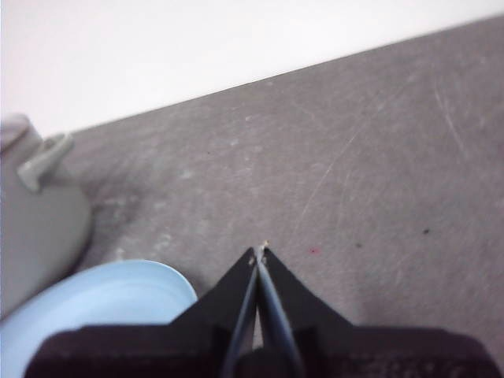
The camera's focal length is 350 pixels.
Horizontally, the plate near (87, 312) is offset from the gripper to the left.
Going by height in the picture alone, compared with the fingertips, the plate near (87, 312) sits lower.
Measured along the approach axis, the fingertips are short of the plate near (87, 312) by 5.3 inches.
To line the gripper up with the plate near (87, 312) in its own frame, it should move 5.8 inches left and 5.5 inches down.
